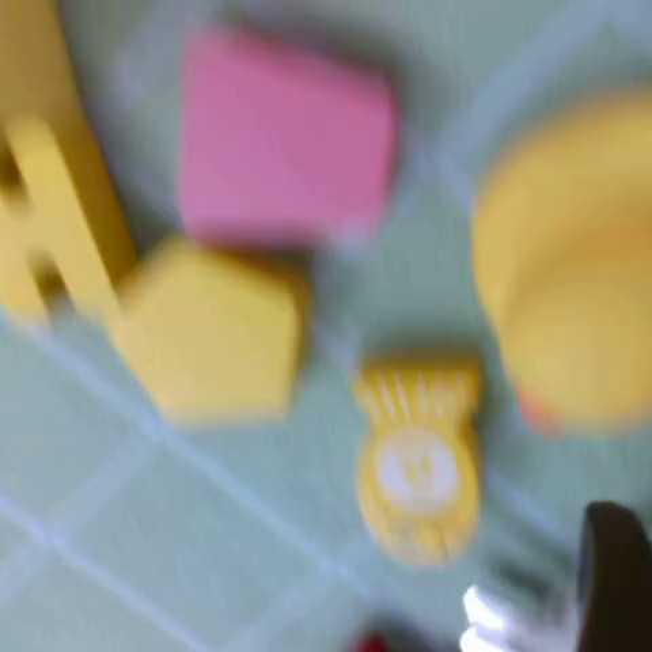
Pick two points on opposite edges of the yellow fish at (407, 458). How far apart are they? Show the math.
Actual size ≈ 2.2 cm
Edge pixels: (359, 458), (478, 458)
Size in the image = 478 - 359 = 119 px
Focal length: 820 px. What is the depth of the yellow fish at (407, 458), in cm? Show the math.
Distance = focal length * actual size / size in the image = 820 * 2.2 / 119 = 15.2 cm
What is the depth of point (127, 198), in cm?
15.1
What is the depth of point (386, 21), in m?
0.137
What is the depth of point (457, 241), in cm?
14.9
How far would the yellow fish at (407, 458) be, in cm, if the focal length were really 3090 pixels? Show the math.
Distance = focal length * actual size / size in the image = 3090 * 2.2 / 119 = 57.1 cm
